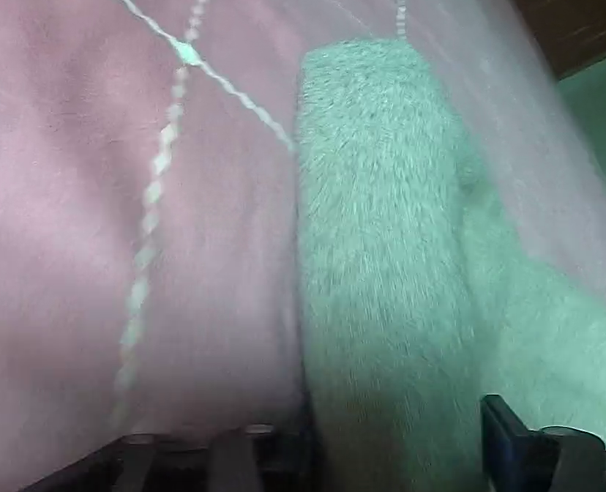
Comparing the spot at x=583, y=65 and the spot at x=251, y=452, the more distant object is the spot at x=583, y=65.
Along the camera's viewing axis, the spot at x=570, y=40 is 2911 mm out.
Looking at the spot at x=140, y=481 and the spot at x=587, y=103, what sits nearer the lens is the spot at x=140, y=481.
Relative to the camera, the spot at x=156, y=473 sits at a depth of 88 mm.
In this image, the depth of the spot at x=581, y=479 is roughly 77 mm.
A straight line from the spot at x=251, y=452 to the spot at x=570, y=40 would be 3508 mm long.
